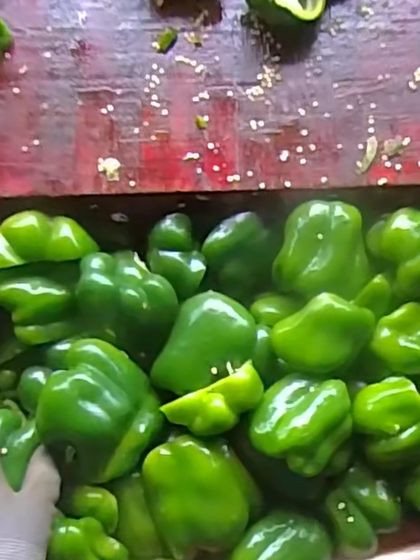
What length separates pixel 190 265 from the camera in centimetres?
49.3

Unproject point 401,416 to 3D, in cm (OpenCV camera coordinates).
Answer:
(14.6, 10.4, 43.9)

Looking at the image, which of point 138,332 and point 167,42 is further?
point 167,42

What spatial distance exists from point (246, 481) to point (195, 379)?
0.295ft

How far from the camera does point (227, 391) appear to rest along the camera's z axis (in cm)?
44.3

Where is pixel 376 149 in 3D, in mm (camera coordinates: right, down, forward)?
(135, -106, 488)

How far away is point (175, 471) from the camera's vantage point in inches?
17.47

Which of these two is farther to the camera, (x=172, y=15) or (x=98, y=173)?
(x=172, y=15)

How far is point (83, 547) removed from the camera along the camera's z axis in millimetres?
438

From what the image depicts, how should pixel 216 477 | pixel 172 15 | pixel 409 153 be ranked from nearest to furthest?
pixel 216 477 < pixel 409 153 < pixel 172 15

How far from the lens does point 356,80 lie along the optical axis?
0.511m

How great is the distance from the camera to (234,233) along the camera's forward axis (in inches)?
19.38

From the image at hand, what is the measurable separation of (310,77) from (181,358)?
0.257 m

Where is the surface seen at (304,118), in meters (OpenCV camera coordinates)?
(0.078, -0.132, 0.502)

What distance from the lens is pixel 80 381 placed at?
43.8cm

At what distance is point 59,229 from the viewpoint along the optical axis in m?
0.498

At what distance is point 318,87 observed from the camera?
51.0 cm

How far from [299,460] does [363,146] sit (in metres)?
0.255

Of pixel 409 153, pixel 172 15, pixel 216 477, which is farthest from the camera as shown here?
pixel 172 15

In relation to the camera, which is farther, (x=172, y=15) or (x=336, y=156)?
(x=172, y=15)

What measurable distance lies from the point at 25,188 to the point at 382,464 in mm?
361

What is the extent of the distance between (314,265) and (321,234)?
2.5cm

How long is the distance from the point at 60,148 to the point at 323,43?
9.33 inches
